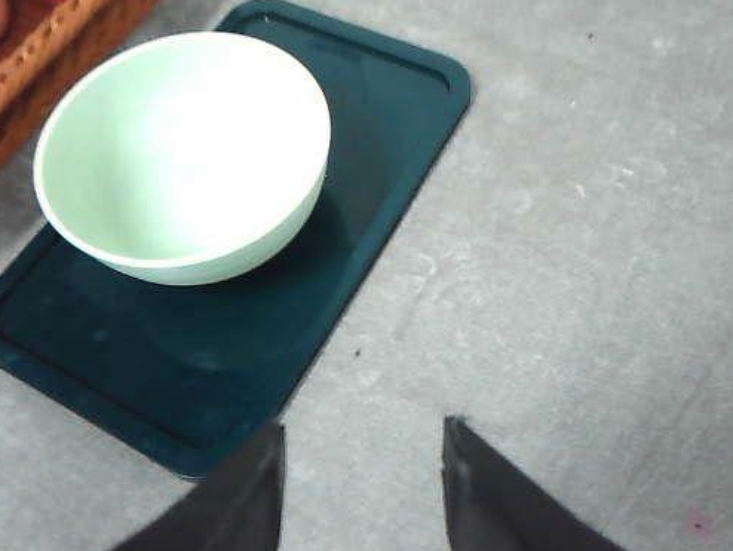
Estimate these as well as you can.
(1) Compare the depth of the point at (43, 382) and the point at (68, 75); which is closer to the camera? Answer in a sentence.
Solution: The point at (43, 382) is nearer the lens.
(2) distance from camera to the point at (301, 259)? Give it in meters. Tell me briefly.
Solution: 0.339 m, roughly.
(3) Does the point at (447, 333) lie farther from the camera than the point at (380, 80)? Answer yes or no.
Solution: No.
